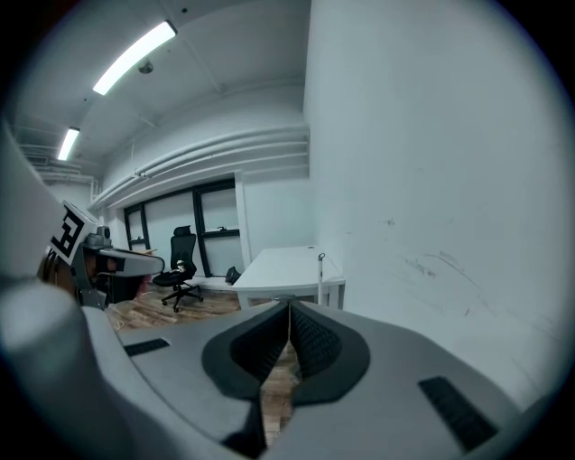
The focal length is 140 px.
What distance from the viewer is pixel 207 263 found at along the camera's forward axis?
7.729 feet

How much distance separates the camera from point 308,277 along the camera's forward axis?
0.739 m

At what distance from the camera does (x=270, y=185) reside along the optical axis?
1.877m

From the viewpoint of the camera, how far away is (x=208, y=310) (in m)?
1.558

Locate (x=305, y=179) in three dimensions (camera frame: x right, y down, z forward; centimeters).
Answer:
(25.2, -70.9, 184.1)

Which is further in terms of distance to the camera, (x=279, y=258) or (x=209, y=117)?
(x=209, y=117)

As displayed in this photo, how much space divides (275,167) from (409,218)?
187.8cm

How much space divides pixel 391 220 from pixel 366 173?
0.602ft

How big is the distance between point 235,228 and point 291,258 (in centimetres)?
150.6

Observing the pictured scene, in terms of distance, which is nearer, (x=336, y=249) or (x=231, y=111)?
(x=336, y=249)

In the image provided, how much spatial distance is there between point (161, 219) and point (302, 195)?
296.0 cm

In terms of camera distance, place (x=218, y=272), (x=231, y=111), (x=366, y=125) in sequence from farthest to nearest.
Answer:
(x=218, y=272) > (x=231, y=111) > (x=366, y=125)

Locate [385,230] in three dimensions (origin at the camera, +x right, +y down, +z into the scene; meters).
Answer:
(0.264, -0.001, 0.321)

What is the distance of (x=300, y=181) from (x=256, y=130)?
0.858 meters

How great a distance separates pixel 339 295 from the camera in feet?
2.319

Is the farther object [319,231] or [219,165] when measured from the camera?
[219,165]

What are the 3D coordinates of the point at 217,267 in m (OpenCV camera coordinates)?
(-1.337, 0.715, 2.370)

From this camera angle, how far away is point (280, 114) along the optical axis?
5.437 ft

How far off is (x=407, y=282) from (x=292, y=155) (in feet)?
6.439

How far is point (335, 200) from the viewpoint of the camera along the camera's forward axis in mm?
760

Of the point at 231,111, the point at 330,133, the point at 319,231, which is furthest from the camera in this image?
the point at 231,111

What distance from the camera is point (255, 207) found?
1926 mm

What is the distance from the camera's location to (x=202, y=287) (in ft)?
6.958
